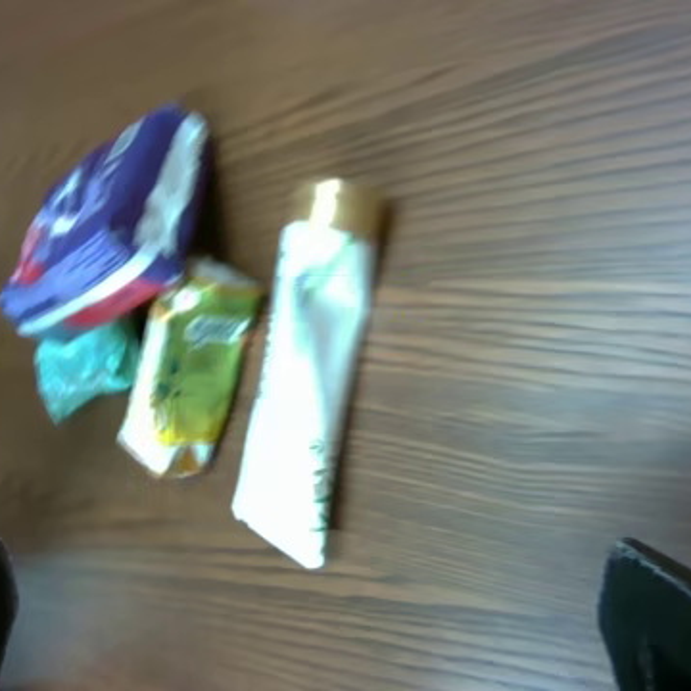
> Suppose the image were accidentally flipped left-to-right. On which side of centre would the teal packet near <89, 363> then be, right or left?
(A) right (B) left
A
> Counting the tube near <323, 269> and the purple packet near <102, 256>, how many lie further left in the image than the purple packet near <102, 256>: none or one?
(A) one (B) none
B
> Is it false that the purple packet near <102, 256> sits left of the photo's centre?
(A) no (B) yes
A
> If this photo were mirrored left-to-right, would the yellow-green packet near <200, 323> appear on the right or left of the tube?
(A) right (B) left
A
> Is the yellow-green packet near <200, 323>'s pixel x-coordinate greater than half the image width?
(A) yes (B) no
B
